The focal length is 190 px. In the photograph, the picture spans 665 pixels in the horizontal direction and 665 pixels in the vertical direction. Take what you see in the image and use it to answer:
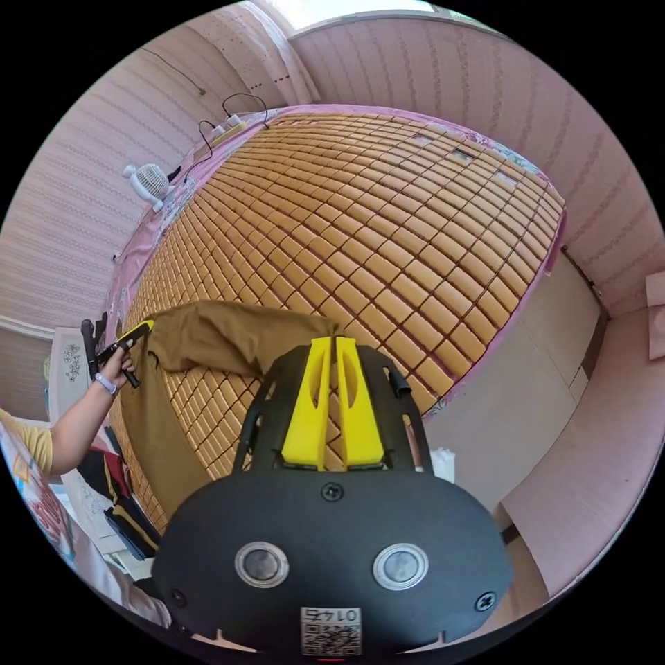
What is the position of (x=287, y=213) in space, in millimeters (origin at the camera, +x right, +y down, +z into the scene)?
(-75, -207, 275)

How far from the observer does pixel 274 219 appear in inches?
11.17

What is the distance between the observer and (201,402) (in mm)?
305

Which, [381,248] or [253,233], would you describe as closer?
[381,248]

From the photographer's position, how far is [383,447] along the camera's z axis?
0.198 feet

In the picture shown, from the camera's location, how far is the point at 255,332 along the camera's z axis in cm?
25.1

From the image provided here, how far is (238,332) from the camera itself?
0.843ft

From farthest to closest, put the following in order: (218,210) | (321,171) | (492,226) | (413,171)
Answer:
(218,210), (321,171), (413,171), (492,226)

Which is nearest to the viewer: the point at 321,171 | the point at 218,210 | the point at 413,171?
the point at 413,171

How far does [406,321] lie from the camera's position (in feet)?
0.63

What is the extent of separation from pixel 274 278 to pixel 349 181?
193 mm

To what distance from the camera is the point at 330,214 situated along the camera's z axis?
9.63 inches

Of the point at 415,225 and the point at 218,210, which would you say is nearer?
the point at 415,225

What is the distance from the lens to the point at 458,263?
179mm

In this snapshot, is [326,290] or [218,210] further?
[218,210]

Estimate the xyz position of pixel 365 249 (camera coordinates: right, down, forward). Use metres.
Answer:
(0.038, -0.109, 0.218)

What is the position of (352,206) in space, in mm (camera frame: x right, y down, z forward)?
(27, -186, 234)

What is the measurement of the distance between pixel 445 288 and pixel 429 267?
0.03 metres

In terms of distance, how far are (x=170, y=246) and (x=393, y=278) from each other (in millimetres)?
670

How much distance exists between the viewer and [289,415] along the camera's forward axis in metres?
0.07

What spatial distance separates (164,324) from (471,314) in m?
0.54

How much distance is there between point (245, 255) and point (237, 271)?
1.16 inches

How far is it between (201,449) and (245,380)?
0.20 metres
